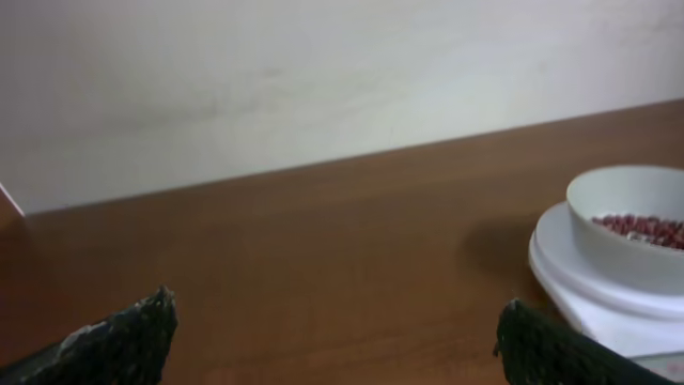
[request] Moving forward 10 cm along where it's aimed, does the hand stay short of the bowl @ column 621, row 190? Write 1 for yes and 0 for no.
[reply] 1
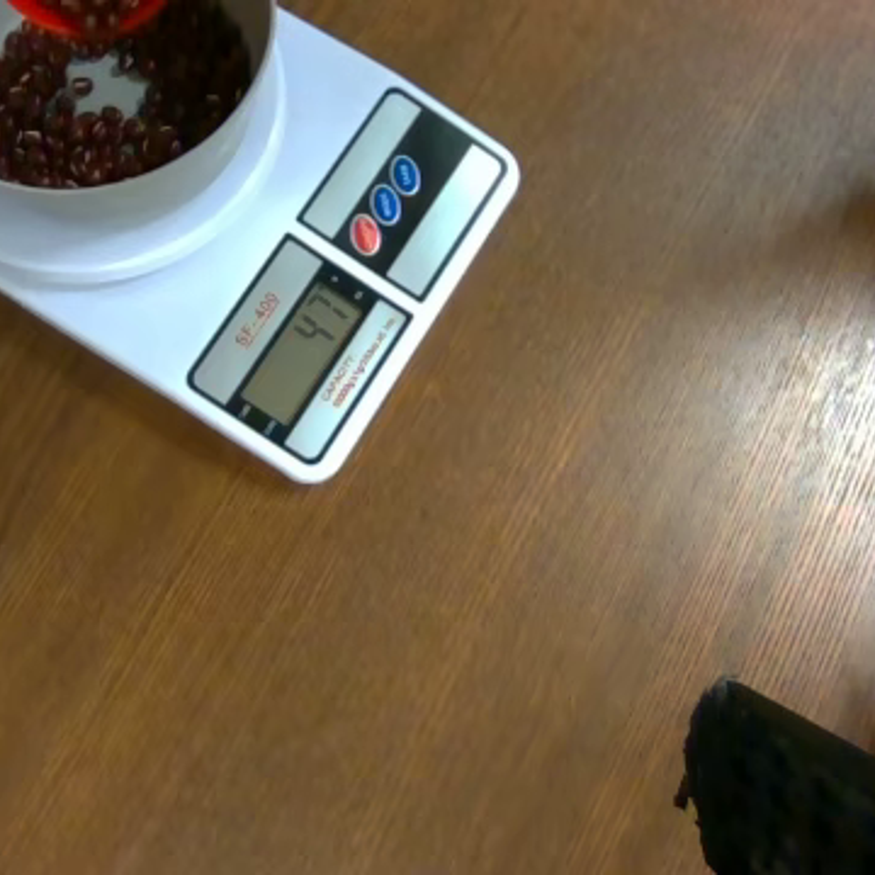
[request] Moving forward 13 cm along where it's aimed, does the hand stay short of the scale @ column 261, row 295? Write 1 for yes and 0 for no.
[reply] 1
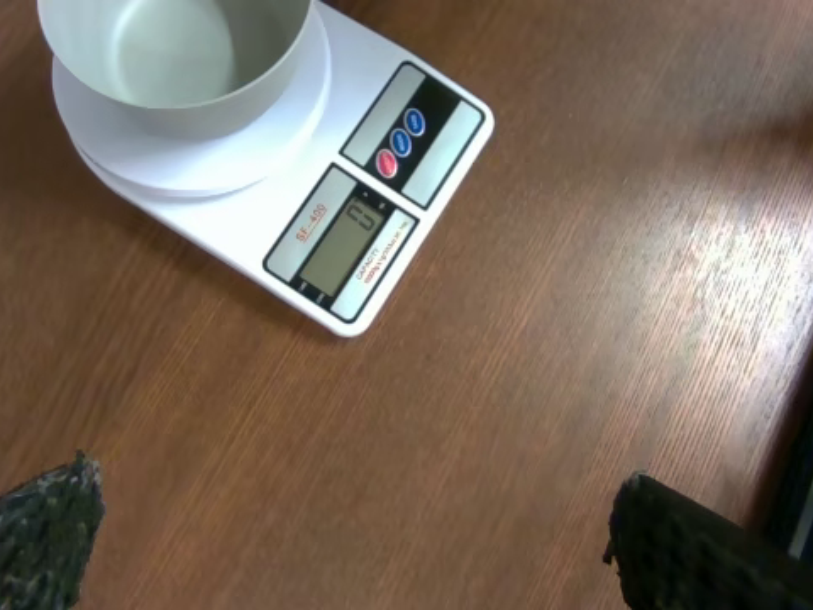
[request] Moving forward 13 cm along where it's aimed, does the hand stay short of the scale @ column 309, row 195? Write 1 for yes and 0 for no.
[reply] 1
